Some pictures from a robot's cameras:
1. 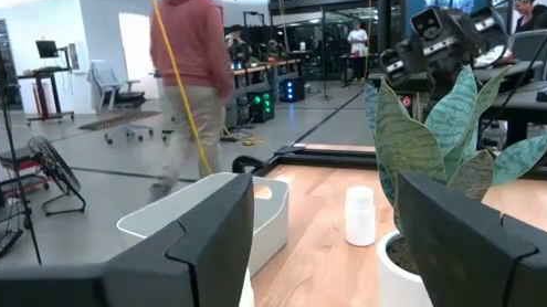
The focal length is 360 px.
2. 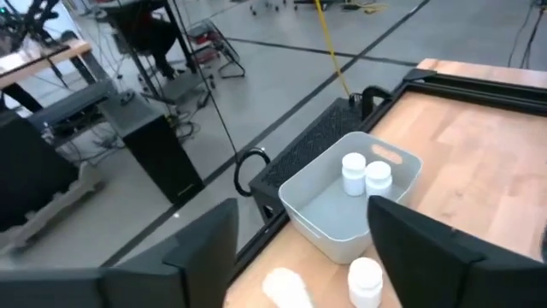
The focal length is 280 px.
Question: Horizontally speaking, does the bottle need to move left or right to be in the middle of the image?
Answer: left

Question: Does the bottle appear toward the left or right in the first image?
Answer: right

